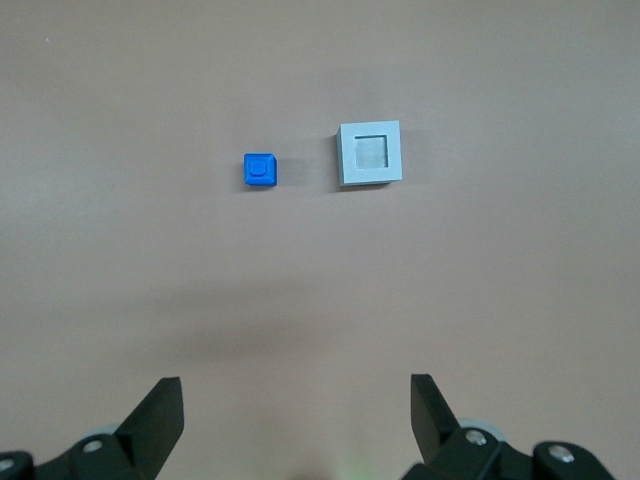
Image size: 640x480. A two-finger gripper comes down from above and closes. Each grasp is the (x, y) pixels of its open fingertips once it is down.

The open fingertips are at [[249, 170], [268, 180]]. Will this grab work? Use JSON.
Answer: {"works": false, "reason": "too_narrow"}

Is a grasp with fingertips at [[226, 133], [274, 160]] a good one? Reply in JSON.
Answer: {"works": false, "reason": "slips"}

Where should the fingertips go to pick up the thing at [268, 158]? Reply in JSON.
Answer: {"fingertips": [[240, 170], [280, 170]]}

